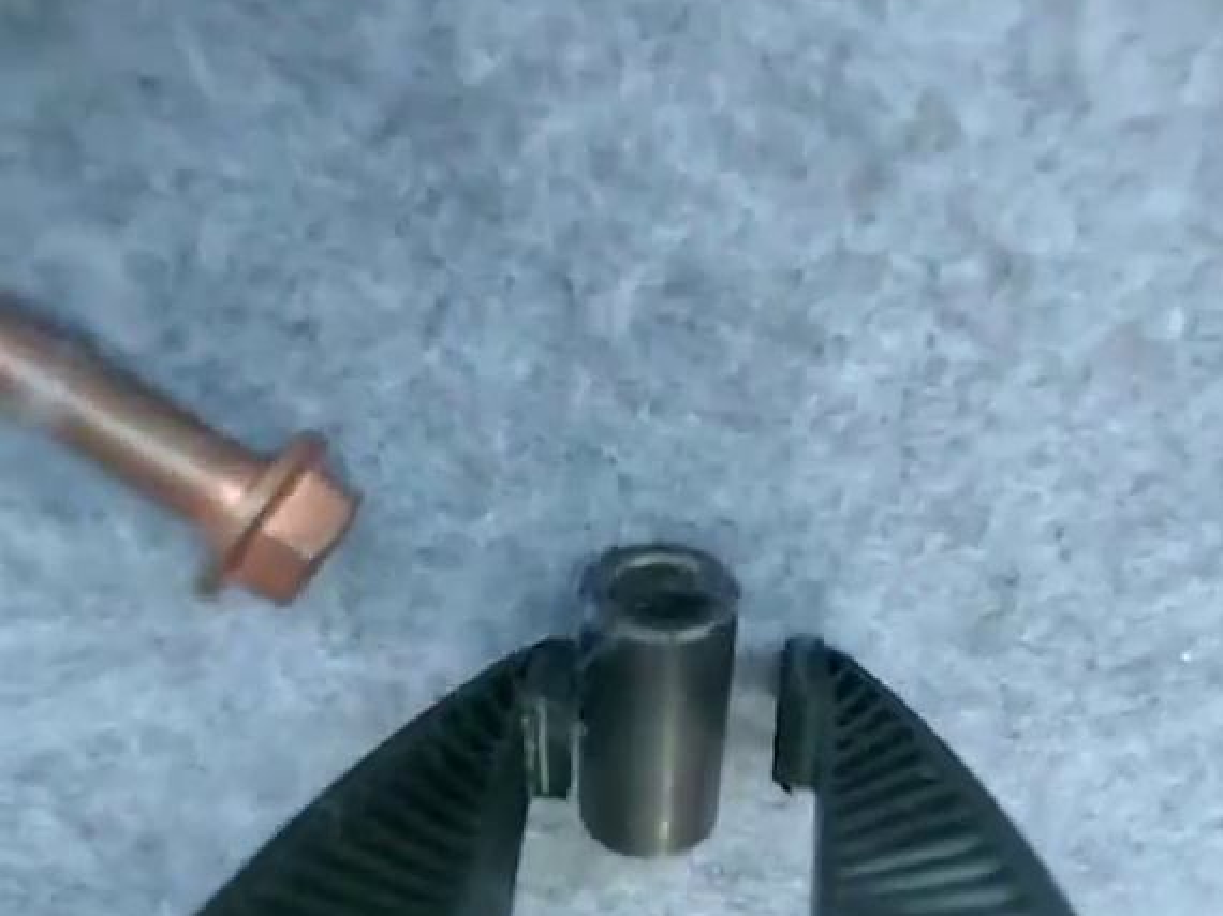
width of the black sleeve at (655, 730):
1.7cm.
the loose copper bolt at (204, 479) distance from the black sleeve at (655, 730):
5.3cm.
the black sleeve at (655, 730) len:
3.7cm.
